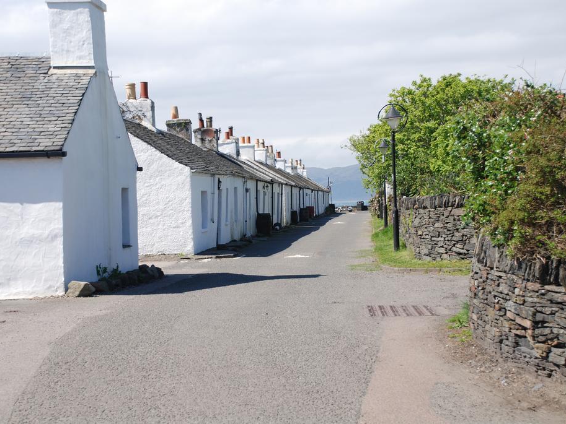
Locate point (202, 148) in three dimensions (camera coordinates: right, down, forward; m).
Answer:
(-4.54, -3.56, 36.74)

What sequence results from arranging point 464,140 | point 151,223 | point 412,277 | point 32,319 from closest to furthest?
1. point 464,140
2. point 32,319
3. point 412,277
4. point 151,223

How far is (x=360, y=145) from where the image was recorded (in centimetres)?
6267

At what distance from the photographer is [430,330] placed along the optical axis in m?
9.70

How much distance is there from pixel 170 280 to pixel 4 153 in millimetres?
5428

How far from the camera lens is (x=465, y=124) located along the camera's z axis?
365 inches

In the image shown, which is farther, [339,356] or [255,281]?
[255,281]

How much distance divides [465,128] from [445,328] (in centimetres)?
297

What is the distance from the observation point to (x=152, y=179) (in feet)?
81.2

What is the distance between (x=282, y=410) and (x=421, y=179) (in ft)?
63.6

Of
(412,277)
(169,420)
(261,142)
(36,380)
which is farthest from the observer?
(261,142)

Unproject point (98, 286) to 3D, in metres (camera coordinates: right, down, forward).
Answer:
(-4.11, 1.68, 14.55)

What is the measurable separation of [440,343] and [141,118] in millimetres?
23115

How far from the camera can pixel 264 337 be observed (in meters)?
9.36

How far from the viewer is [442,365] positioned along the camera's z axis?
780 cm

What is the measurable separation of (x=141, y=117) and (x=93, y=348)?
21.9 m

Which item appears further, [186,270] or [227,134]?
[227,134]

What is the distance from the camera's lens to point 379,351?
28.1 feet

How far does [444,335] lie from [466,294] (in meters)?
3.97

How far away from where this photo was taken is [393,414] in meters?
6.10

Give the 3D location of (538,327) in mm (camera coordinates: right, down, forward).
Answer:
(2691, 1215, 6914)

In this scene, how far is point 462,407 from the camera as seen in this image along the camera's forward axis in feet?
20.5

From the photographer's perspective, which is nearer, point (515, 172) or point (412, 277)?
point (515, 172)
